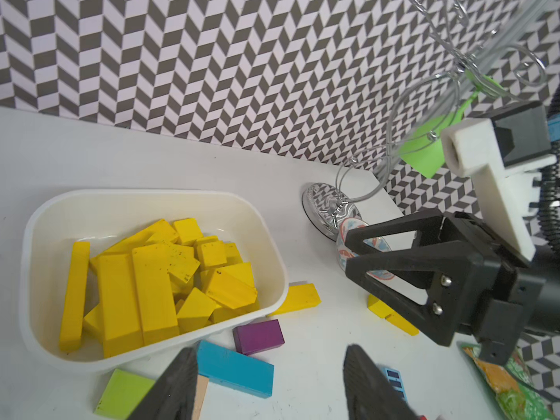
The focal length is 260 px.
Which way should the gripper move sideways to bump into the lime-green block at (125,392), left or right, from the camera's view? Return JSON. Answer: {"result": "left"}
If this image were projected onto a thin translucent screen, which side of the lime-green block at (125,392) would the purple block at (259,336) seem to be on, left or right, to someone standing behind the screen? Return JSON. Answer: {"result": "left"}
